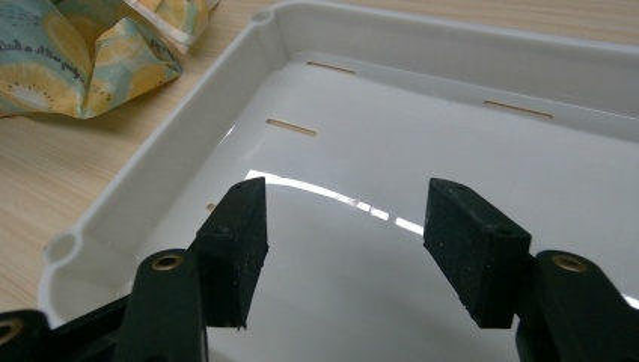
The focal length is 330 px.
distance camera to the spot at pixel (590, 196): 15.0 centimetres
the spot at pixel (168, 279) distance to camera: 6.0 centimetres
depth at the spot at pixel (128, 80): 20.8 centimetres
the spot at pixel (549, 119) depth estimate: 17.5 centimetres
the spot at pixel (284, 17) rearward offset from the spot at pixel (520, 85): 2.8 centimetres
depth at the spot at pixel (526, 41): 16.0 centimetres
